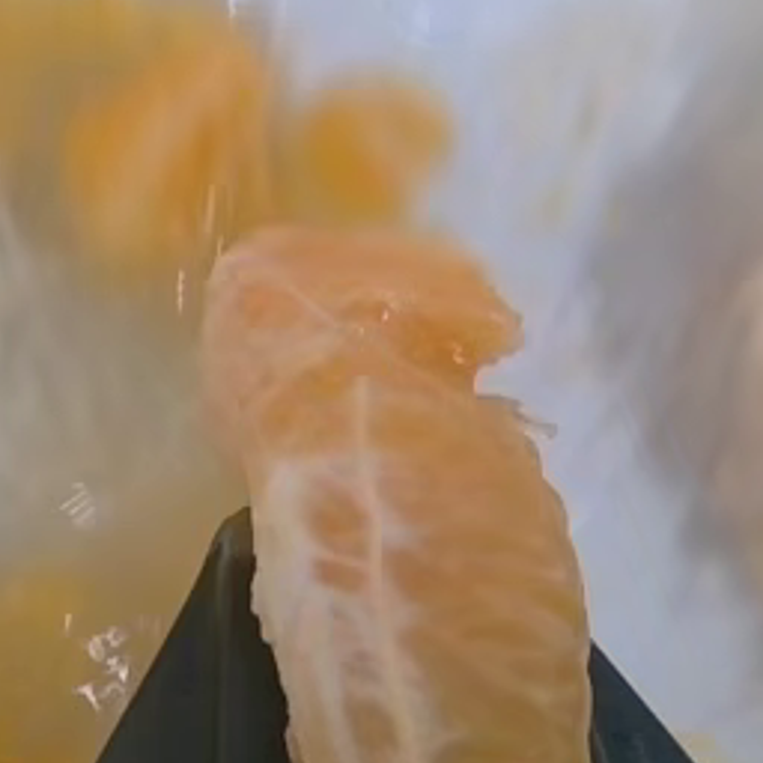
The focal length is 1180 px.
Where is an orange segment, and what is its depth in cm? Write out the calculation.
Pixel: (421, 585)
Edges: (280, 667), (583, 600)
Size in the image = sqrt((583 - 280)**2 + (667 - 600)**2) = 310 px
Real size ~ 1.8 cm
Depth = focal length * real size / size in the image = 1180 * 1.8 / 310 = 6.9 cm
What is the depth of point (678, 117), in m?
0.195
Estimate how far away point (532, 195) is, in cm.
17.6
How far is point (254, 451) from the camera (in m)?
0.072
